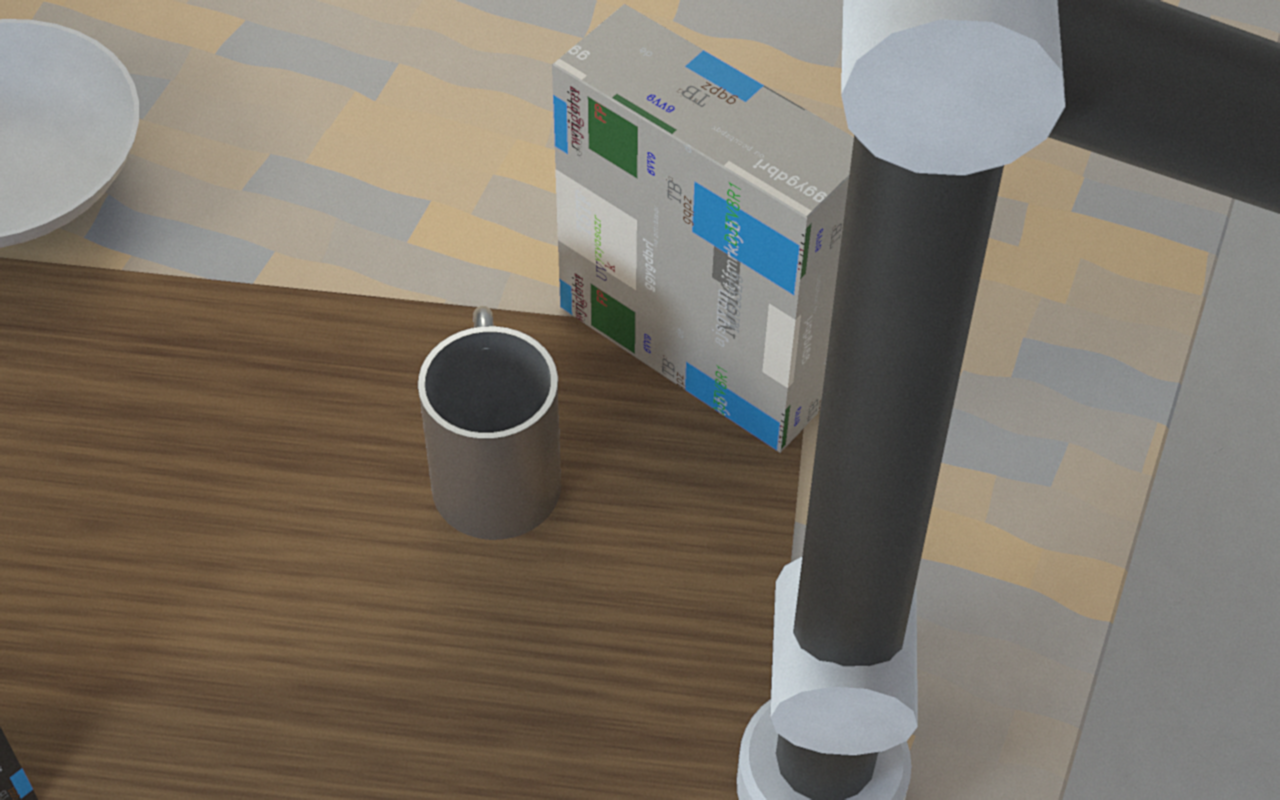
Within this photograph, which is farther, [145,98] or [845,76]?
[145,98]

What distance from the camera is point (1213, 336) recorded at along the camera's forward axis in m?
2.001

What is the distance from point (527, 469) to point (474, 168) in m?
0.264

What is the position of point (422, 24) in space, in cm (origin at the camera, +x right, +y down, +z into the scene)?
(-13.6, -23.5, 130.9)

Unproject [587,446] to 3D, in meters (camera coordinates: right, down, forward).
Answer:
(-0.028, 0.025, 1.120)

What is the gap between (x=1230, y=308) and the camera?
2.022 metres

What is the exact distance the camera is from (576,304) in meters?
1.160

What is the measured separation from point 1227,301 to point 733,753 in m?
1.171

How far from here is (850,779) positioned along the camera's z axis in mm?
946

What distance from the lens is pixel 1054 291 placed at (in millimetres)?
1187

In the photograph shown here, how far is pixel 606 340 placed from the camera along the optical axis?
1162 mm

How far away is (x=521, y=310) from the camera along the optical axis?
46.28 inches

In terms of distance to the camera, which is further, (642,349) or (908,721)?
(642,349)

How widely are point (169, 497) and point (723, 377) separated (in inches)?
11.75

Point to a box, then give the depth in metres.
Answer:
[699, 220], 1.024 metres

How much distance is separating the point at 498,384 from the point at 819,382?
17.0 centimetres

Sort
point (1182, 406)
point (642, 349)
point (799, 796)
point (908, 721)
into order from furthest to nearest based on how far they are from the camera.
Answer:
point (1182, 406), point (642, 349), point (799, 796), point (908, 721)

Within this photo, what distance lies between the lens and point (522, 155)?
124.5 cm
